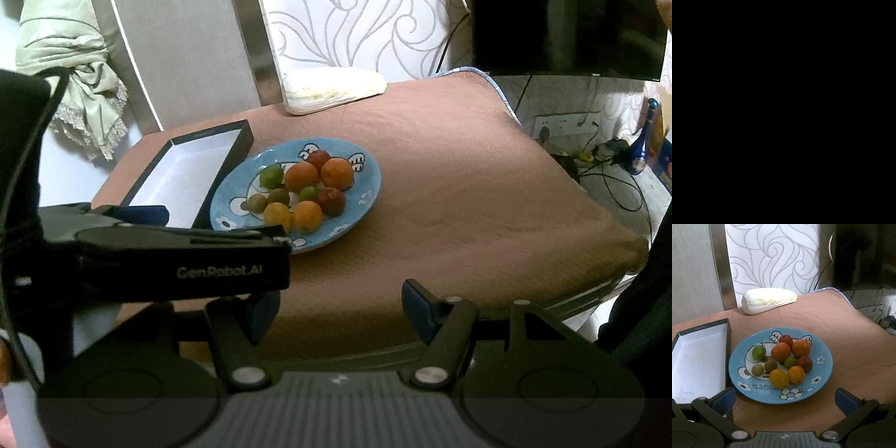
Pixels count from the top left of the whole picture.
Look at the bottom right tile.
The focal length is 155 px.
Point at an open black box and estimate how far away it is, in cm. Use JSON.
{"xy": [693, 364], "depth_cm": 33.4}
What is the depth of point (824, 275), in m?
0.671
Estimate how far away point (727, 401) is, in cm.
11.9
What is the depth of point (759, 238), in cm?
49.1
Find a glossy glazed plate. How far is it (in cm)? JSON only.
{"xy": [823, 368], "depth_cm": 28.8}
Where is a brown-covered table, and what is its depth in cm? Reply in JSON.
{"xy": [858, 339], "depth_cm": 38.3}
